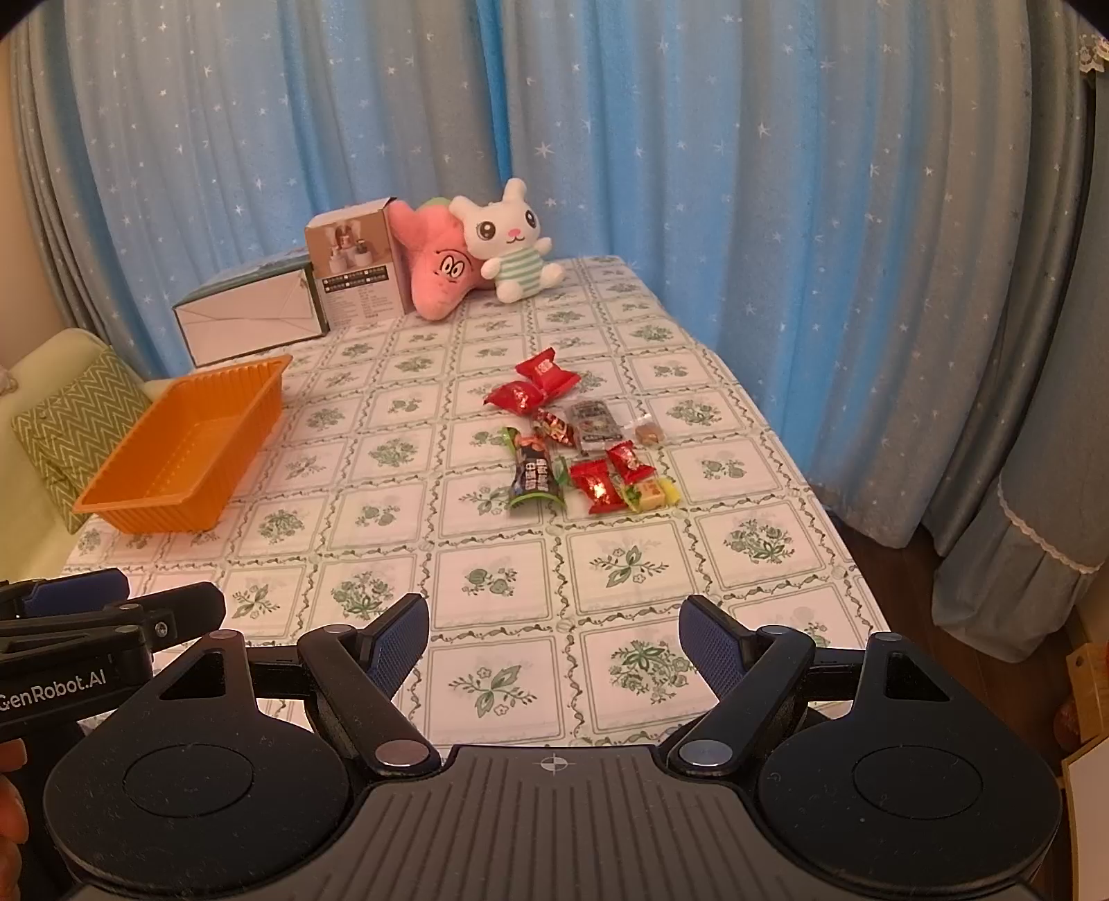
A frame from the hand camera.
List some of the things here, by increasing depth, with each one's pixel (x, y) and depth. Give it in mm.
1. yellow snack packet: [647, 495]; 409 mm
2. red snack packet: [592, 477]; 418 mm
3. black snack package: [534, 477]; 433 mm
4. red snack packet: [623, 456]; 436 mm
5. red snack packet: [553, 427]; 474 mm
6. red snack packet: [521, 398]; 511 mm
7. orange plastic basket: [177, 469]; 528 mm
8. red snack packet: [540, 369]; 551 mm
9. white plush bunny: [504, 234]; 698 mm
10. brown cardboard box: [362, 276]; 730 mm
11. pink plush toy: [441, 267]; 736 mm
12. blue curtain: [827, 195]; 789 mm

